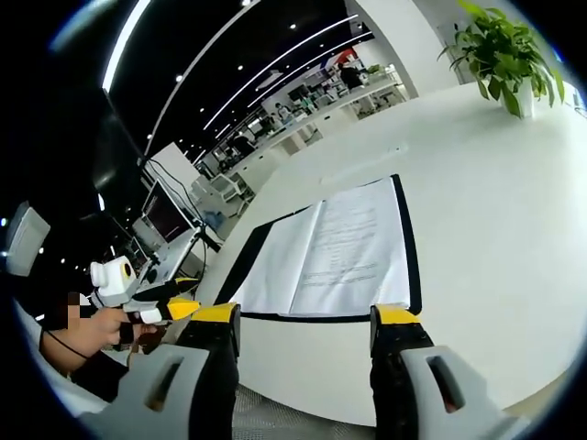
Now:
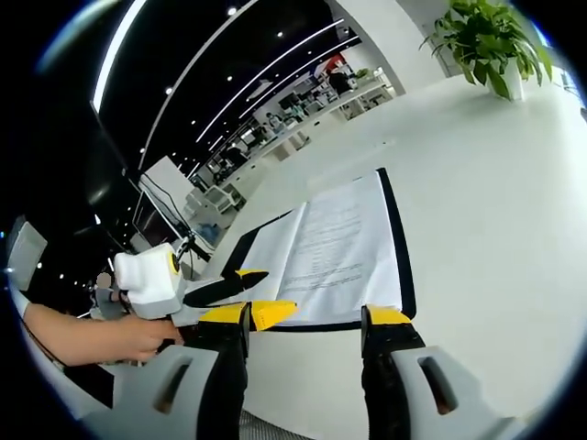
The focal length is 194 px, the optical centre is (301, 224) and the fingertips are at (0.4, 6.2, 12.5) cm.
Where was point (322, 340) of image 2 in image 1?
[339, 330]
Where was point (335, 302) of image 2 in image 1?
[353, 298]
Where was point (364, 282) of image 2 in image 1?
[379, 281]
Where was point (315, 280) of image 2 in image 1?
[333, 277]
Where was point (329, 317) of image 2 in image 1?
[348, 310]
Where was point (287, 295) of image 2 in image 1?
[306, 289]
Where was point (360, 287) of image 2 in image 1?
[376, 285]
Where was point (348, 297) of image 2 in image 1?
[365, 293]
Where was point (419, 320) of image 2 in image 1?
[424, 314]
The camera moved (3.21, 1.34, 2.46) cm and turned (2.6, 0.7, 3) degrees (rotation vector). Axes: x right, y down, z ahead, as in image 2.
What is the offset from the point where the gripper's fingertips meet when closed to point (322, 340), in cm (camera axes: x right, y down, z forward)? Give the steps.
In image 1: (339, 330)
Lens distortion: too large to triangulate
Depth ≈ 19.7 cm
Right of the camera ≈ 2.5 cm
Down from the camera ≈ 13.6 cm
Offset = (right, down, depth) − fingertips = (2.5, 13.6, 19.7) − (0.4, 6.2, 12.5) = (2.1, 7.4, 7.2) cm
Between the fingers? no
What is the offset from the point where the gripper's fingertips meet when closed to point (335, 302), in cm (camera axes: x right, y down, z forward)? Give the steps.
In image 1: (353, 298)
Lens distortion: too large to triangulate
Depth ≈ 21.4 cm
Right of the camera ≈ 4.0 cm
Down from the camera ≈ 9.3 cm
Offset = (right, down, depth) − fingertips = (4.0, 9.3, 21.4) − (0.4, 6.2, 12.5) = (3.6, 3.1, 8.9) cm
Between the fingers? no
